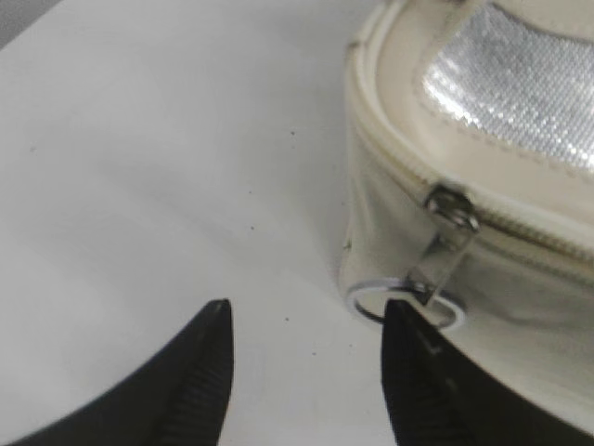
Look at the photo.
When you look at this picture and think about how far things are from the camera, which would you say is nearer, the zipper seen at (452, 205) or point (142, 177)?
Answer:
the zipper seen at (452, 205)
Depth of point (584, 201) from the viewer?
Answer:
10.3 centimeters
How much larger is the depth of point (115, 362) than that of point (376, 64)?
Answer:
10.0 centimeters
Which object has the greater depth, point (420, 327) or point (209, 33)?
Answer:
point (209, 33)
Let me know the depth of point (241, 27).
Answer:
31.9 centimeters
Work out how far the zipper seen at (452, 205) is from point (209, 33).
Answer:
26.3 centimeters
